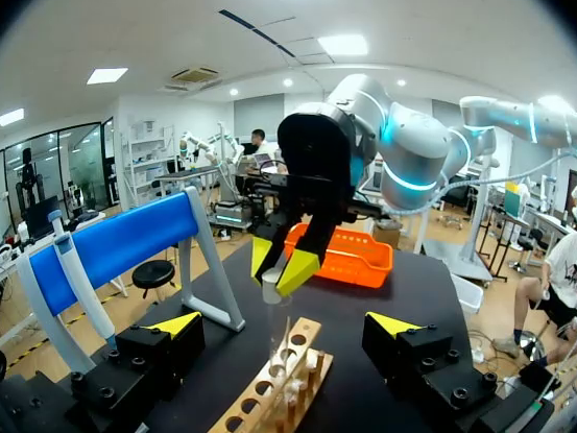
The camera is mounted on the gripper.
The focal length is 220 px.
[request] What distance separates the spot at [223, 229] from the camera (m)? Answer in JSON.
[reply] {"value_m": 2.76}
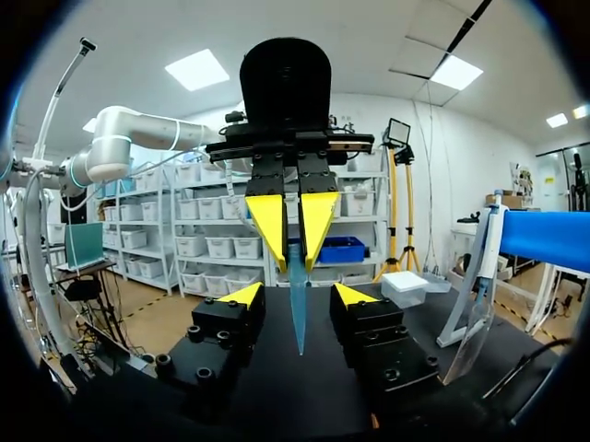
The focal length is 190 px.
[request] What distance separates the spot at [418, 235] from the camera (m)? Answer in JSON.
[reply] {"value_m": 2.17}
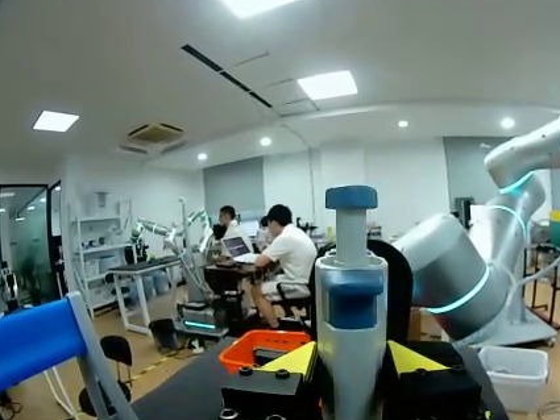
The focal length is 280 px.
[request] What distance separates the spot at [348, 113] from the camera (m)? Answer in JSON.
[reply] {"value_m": 3.71}
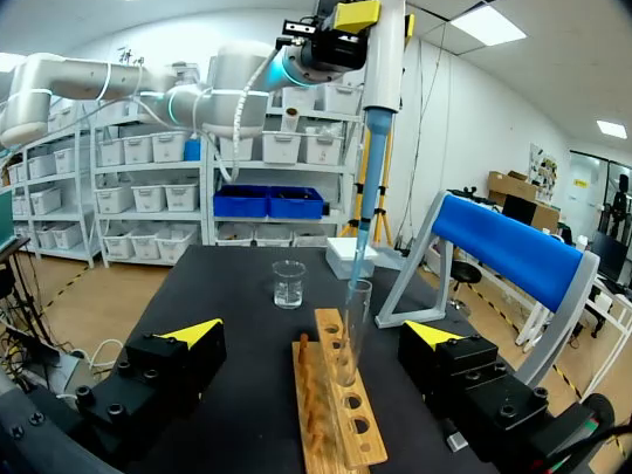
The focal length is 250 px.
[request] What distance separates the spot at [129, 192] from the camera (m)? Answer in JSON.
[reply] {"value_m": 1.79}
